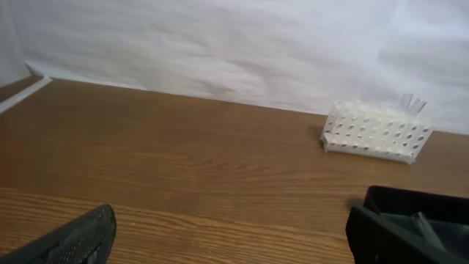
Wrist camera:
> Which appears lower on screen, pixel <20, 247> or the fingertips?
Pixel <20, 247>.
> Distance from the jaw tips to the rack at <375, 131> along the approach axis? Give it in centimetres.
34.8 cm.
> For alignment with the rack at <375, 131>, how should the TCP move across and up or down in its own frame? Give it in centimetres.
25.5 cm to the right; 12.5 cm down.
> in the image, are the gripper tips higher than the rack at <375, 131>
No.
